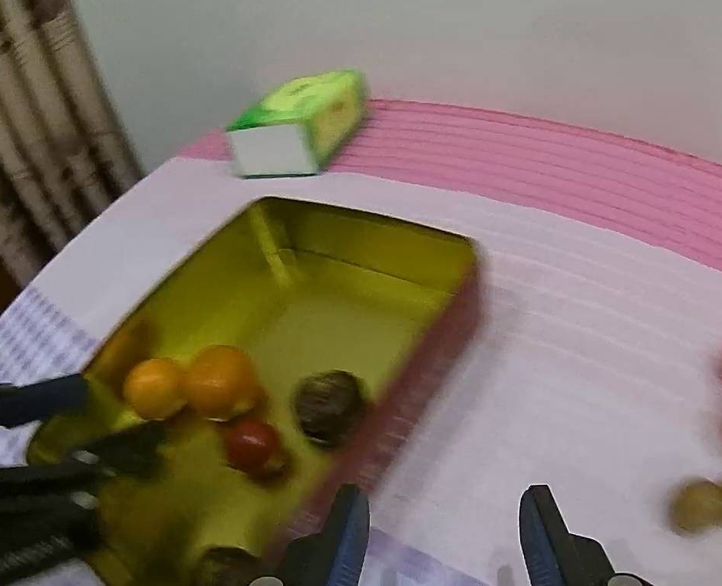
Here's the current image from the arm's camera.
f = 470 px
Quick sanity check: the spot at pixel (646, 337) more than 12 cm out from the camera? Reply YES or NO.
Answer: YES
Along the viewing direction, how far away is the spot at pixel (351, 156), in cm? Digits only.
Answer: 45.5
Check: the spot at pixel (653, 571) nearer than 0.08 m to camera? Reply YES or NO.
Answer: NO
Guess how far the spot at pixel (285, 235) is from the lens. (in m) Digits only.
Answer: 0.343
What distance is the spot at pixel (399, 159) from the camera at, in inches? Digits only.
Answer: 16.8
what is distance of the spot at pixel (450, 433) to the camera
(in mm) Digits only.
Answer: 217
